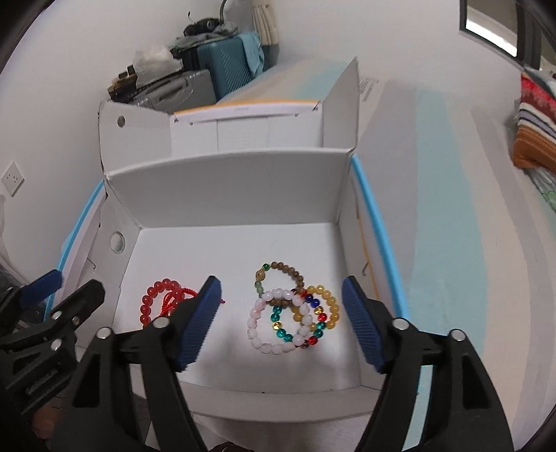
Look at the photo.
**Where along the depth axis is the spot at (431, 340), counting from the camera?**
Around 6.1 centimeters

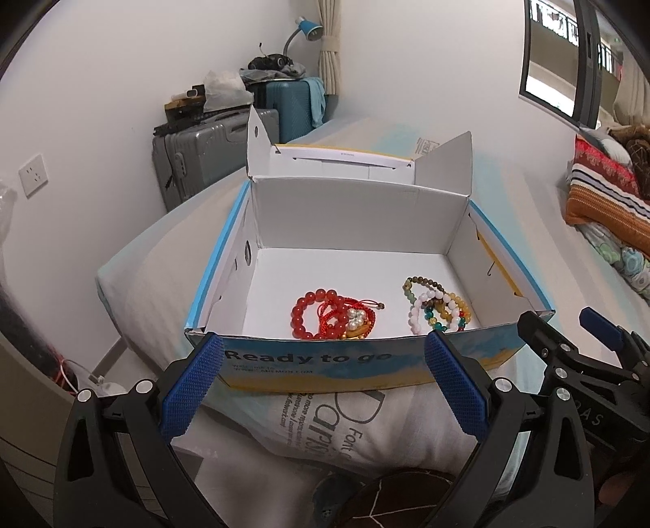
**Where along the depth axis is the spot at (290, 93), counting from the camera?**
Around 83.6 centimeters

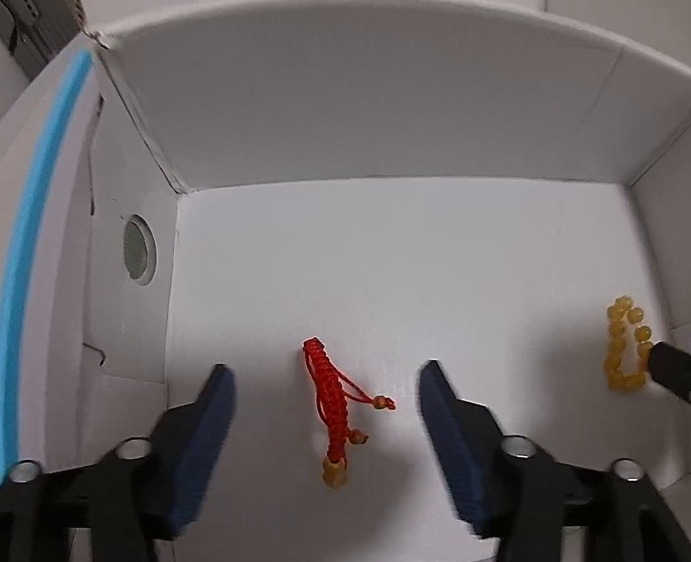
**Where along the depth axis is the spot at (369, 453), counting from the camera?**
Around 18.0 centimeters

